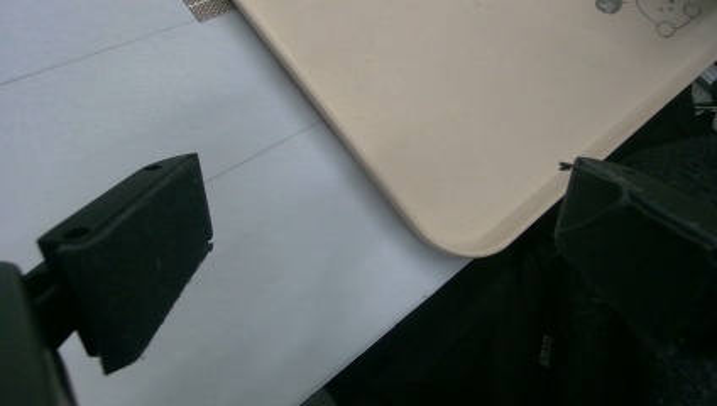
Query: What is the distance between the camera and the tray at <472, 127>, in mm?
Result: 216
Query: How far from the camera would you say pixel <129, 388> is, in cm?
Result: 14.0
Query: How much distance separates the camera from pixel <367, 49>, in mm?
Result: 222
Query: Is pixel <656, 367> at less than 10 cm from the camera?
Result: No
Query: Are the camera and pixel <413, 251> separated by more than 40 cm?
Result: No
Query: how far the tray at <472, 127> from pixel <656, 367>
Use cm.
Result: 16.4
